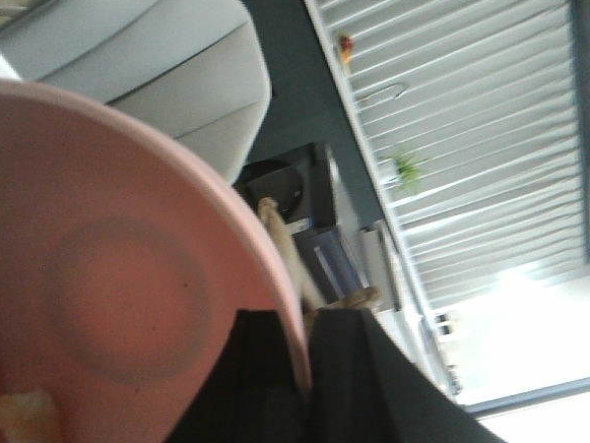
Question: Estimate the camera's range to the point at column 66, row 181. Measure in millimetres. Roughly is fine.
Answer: 140 mm.

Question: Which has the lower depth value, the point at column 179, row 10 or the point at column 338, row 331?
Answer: The point at column 338, row 331.

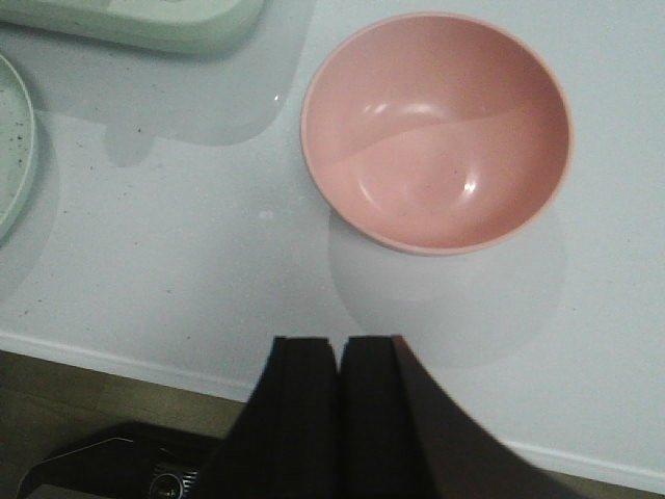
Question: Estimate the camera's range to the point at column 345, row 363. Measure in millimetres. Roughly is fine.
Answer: 99 mm.

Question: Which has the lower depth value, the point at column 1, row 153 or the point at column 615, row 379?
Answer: The point at column 615, row 379.

